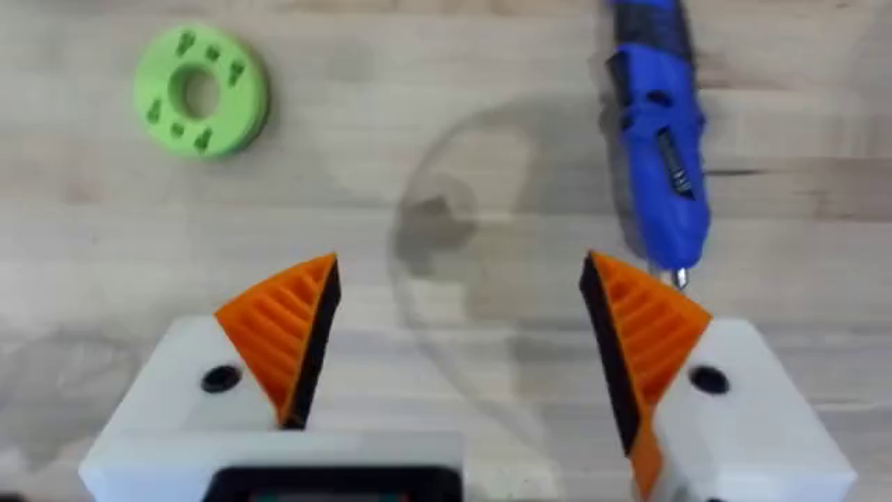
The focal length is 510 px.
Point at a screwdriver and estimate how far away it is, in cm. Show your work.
Location: (651, 69)
Opposite edges: (626, 148), (702, 135)
Size in pixels = sqrt((702 - 626)^2 + (148 - 135)^2) = 77 px
Actual size ≈ 4.8 cm
Depth = focal length * actual size / size in pixels = 510 * 4.8 / 77 = 31.8 cm
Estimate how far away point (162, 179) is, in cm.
38.6
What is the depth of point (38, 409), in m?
0.42
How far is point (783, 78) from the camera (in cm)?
36.4
